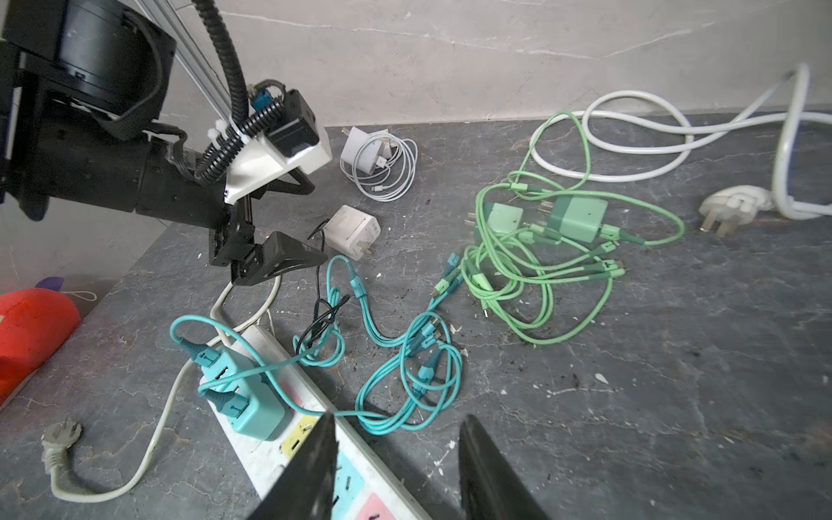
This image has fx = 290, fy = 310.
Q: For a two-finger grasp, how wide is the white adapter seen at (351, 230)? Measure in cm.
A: Best guess: 6.4 cm.
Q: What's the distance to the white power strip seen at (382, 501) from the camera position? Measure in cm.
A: Its depth is about 20.6 cm.
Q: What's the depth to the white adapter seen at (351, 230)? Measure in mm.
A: Looks like 367 mm.
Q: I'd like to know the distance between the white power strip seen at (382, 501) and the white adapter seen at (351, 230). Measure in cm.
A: Best guess: 25.8 cm.
